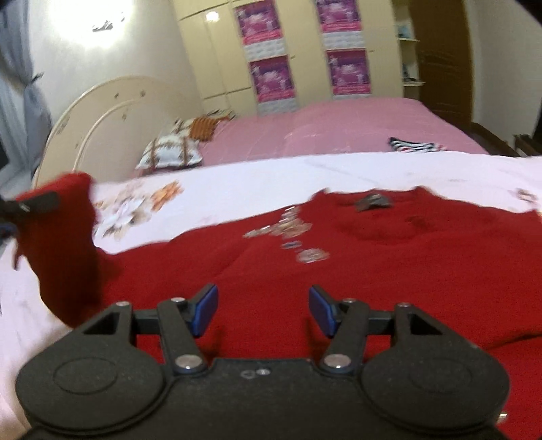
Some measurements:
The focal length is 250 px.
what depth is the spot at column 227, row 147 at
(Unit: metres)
1.422 metres.
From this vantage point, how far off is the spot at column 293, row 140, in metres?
1.128 metres.
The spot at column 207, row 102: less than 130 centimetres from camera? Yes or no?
No.
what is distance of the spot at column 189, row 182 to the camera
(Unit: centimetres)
43.4 centimetres.
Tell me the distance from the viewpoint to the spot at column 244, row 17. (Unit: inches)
65.9 inches.
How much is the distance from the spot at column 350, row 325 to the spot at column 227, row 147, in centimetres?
146.4 centimetres.
